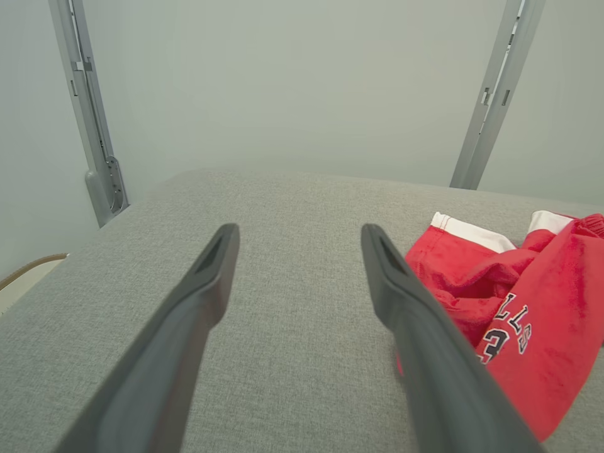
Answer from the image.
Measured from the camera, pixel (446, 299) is 220 millimeters away.
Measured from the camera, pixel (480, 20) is 629 millimeters away.
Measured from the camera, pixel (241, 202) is 414 millimeters away.
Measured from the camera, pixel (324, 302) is 274 millimeters away.
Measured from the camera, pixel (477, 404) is 58 millimeters away.
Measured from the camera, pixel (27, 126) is 549 millimeters away.
